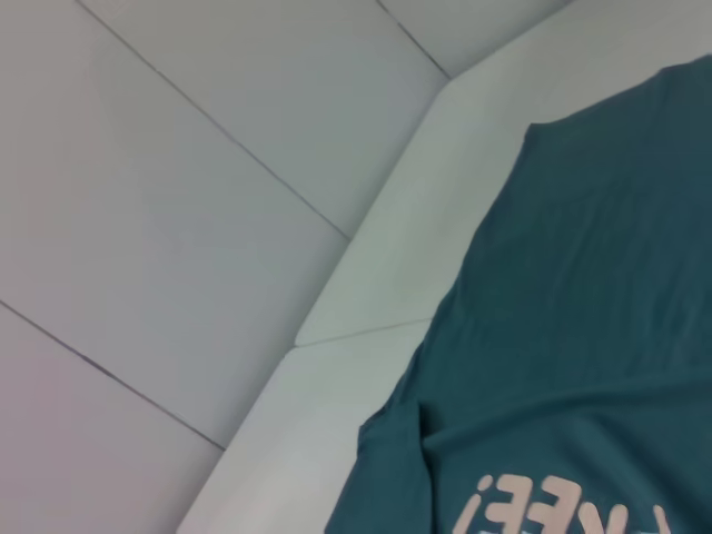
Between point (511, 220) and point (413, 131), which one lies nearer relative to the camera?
point (511, 220)

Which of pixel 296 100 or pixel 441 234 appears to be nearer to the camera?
pixel 441 234

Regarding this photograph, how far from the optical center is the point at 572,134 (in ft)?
2.417

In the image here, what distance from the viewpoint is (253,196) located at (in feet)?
3.356

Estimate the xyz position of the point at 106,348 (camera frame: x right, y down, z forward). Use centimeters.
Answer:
(-33.6, 10.3, 89.0)

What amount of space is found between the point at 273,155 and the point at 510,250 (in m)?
0.498

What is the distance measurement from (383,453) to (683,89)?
0.429 metres

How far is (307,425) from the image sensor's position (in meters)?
0.774

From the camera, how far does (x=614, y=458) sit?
1.342ft

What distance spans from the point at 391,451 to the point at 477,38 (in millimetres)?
794

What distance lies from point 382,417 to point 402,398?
1.03 inches

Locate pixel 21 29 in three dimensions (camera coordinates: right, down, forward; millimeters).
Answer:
(-443, -314, 884)

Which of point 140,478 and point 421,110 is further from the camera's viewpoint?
point 421,110

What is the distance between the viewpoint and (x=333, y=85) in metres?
1.119

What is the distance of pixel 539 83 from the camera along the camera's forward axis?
915mm

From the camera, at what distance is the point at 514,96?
95.8 centimetres

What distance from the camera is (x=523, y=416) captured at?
1.622 ft

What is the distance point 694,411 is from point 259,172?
2.519ft

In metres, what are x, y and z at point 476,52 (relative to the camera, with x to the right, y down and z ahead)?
(0.196, -0.374, 1.164)

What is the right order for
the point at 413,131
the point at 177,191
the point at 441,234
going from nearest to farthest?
the point at 441,234, the point at 177,191, the point at 413,131

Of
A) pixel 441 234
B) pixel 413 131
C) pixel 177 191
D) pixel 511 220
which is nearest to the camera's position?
pixel 511 220

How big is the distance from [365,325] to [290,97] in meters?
0.439

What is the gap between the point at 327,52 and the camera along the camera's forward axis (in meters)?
1.120
